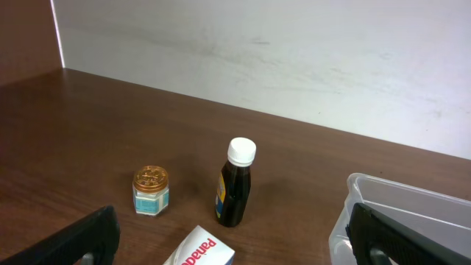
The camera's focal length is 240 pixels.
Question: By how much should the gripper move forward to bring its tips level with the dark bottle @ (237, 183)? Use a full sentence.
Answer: Counting only the direction the gripper points, the dark bottle @ (237, 183) is ahead of the jaw tips by 14.4 cm.

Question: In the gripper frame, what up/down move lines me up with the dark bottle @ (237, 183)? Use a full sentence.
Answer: The up/down move of the end effector in its own frame that lines it up with the dark bottle @ (237, 183) is 9.6 cm down.

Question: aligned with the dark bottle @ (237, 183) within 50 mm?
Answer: No

